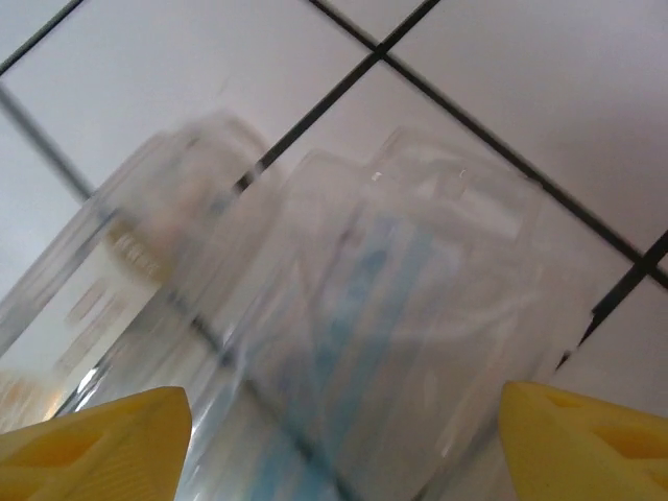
[request] What's the length of the vector from the surface at (x=350, y=387) to the blurred packet at (x=365, y=335)? Give it in millimetres. Answer in a sentence.
[reply] As the crow flies, the surface at (x=350, y=387) to the blurred packet at (x=365, y=335) is 15 mm.
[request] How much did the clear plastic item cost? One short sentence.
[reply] I can't tell its price from the photo.
[request] depth of the surface at (x=204, y=365)
Give it in millimetres. Tell me briefly.
[reply] The depth of the surface at (x=204, y=365) is 120 mm.
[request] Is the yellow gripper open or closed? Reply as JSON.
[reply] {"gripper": "open"}
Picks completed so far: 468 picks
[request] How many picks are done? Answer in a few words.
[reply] 468 picks
[request] How far into the scene is the blurred packet at (x=365, y=335), counting from the camera? Give it in millimetres. Tell me briefly.
[reply] The blurred packet at (x=365, y=335) sits 116 mm from the camera.
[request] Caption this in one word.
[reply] Packaging
